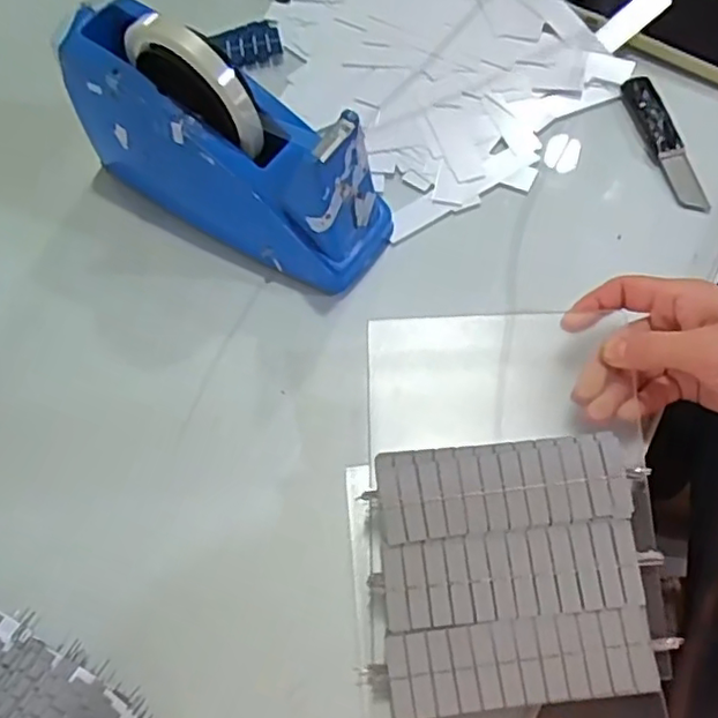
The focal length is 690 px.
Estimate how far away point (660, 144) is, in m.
0.48
